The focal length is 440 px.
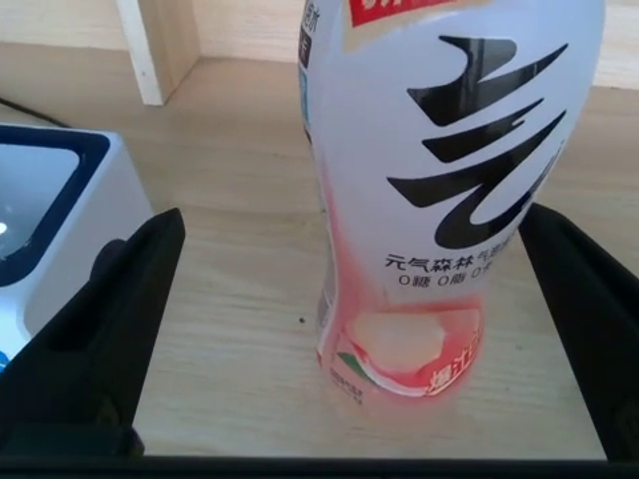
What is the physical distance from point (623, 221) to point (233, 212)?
0.226 meters

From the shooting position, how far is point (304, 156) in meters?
0.282

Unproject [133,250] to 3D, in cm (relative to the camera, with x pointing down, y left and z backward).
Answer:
(0.3, 4.2, -9.8)

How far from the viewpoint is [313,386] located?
0.184 m

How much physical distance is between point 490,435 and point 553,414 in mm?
28

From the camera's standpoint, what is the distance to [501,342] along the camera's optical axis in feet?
0.628

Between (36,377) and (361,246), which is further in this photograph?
(361,246)

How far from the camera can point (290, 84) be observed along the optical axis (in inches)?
13.56

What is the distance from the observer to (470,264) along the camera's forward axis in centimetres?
10.8

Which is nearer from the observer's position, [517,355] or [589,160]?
[517,355]

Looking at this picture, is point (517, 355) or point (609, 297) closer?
point (609, 297)

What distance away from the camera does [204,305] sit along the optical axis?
21.0 cm

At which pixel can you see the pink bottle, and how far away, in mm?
(457,173), 85 mm

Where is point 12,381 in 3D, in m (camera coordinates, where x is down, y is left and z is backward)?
(0.022, 0.048, -0.068)

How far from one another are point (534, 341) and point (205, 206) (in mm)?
185

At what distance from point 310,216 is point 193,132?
118 mm

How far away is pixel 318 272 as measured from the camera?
22.0cm

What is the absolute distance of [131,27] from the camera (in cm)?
29.3
